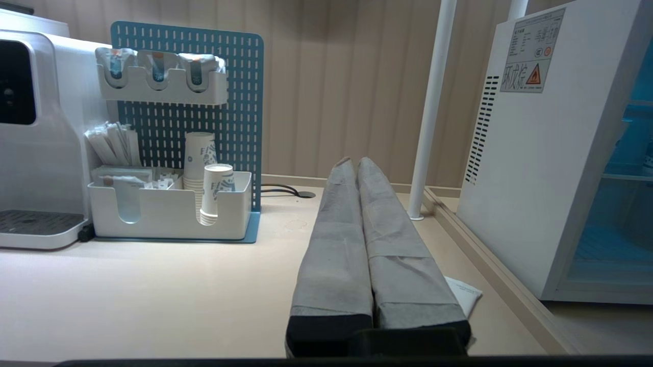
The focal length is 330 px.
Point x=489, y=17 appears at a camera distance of 35.5 inches.
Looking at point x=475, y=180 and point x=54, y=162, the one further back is point x=475, y=180.
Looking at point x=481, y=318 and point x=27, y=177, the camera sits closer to point x=481, y=318.
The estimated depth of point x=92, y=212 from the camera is 23.7 inches.
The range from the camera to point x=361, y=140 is 39.5 inches.
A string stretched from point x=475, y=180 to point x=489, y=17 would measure 18.9 inches.
